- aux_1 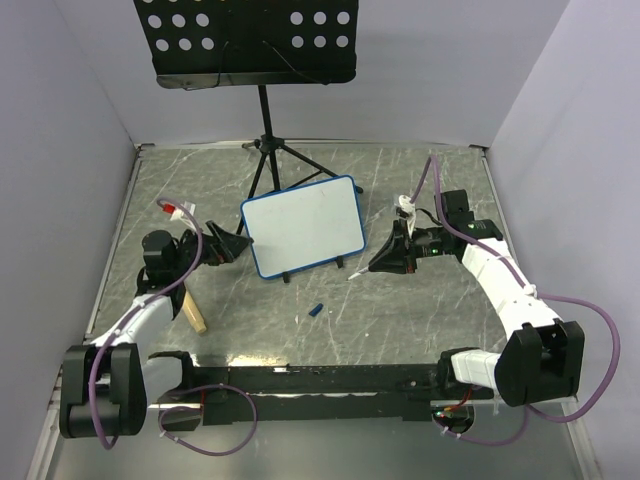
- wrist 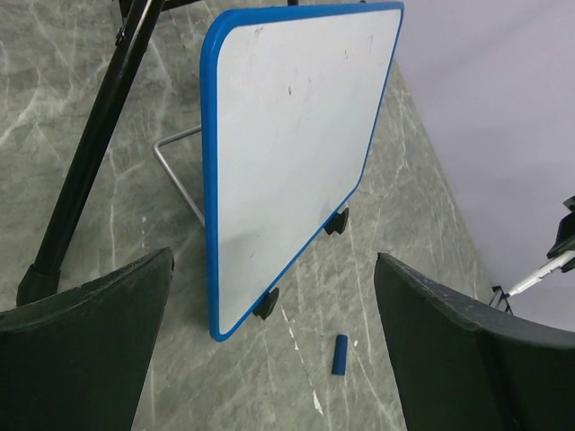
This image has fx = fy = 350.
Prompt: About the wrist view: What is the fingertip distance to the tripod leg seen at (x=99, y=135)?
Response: About 0.114 metres

